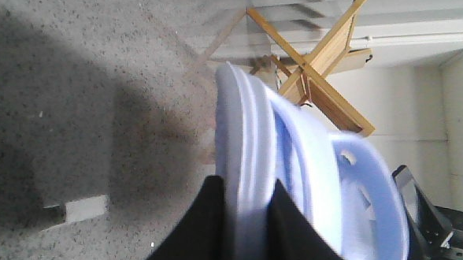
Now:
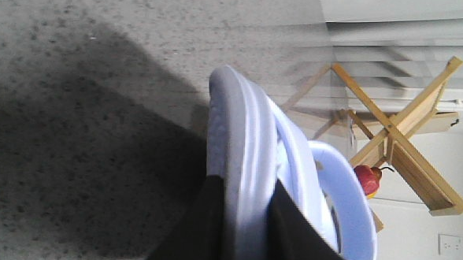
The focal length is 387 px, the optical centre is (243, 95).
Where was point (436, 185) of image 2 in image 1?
[348, 115]
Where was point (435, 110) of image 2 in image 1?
[349, 48]
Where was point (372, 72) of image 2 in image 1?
[288, 16]
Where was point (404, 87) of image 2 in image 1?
[320, 28]
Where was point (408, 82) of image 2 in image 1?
[323, 23]
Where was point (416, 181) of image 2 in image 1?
[333, 114]
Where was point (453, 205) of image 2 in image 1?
[362, 129]
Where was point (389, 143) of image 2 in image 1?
[305, 80]
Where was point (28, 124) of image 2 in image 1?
out of view
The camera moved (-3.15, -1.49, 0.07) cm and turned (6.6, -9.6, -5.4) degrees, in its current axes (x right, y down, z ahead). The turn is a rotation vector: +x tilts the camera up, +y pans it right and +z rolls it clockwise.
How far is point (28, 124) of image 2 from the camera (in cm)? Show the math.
Match in image 1: out of view, so can't triangulate
Depth by eye: about 13.8 cm
